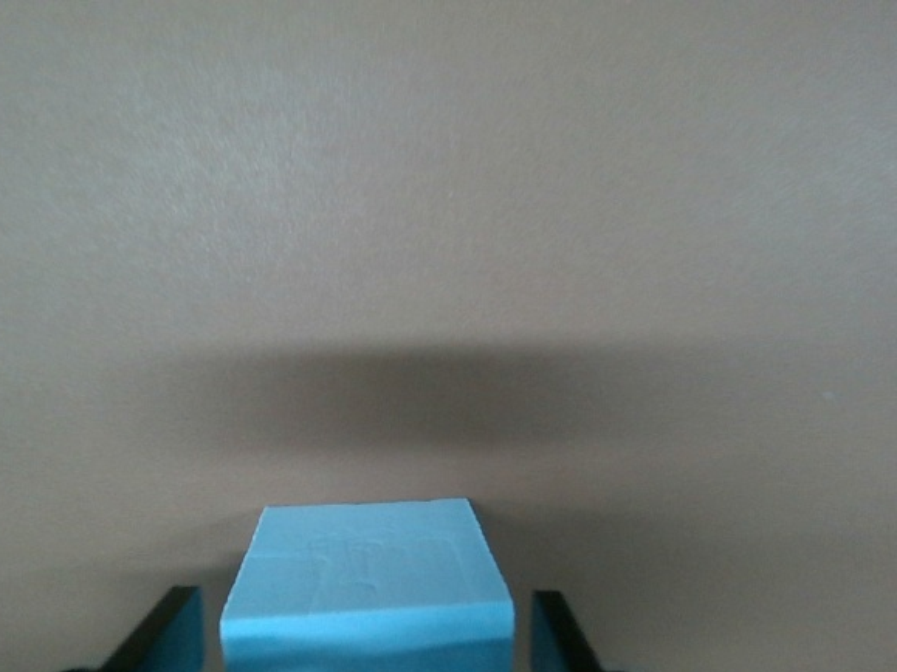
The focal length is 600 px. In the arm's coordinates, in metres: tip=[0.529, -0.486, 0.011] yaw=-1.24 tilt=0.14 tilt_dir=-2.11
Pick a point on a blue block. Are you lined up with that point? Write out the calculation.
Blue block: at (367, 626)
Where the gripper would land: (368, 605)
Gap right in the image ~ 0.000 m
Gap up in the image ~ 0.018 m (measured in the arm's xy plane; from this camera angle, the point appears below the landing spot)
Image right, in the arm's axes = (cos(yaw), sin(yaw)) = (cos(-1.24), sin(-1.24)) = (0.325, -0.946)
Image up, in the arm's axes = (-sin(yaw), cos(yaw)) = (0.946, 0.325)
Move = gap right * image right + gap up * image up = 0.000 * (0.325, -0.946) + 0.018 * (0.946, 0.325) = (0.017, 0.006) m
New position = tip + move = (0.529, -0.486) + (0.017, 0.006) = (0.546, -0.480) m
Distance to move = sqrt(0.017**2 + 0.006**2) = 0.018 m
Lined up (within 0.02 m)? 0.018 < 0.02, so yes
